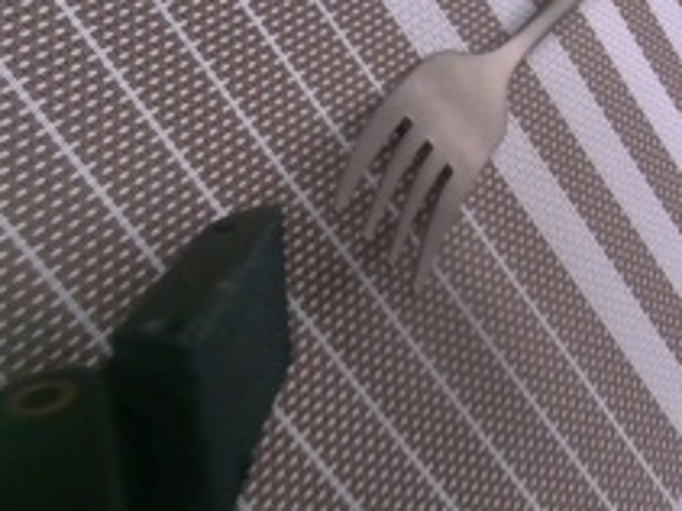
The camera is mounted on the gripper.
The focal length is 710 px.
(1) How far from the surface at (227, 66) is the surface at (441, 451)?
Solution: 7.5 cm.
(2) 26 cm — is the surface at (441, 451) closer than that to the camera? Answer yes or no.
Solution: Yes.
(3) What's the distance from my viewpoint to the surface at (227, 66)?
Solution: 11.7 cm.
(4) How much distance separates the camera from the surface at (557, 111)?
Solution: 14.4 cm.
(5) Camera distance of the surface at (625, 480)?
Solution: 13.9 cm.
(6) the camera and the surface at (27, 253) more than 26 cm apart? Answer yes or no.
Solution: No.
